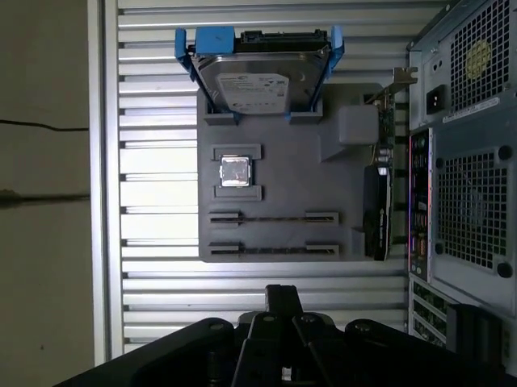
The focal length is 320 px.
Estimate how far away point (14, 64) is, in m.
1.181
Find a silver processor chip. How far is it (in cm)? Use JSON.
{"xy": [236, 167], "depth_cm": 35.9}
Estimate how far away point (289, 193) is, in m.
0.369
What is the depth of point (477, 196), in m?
0.249
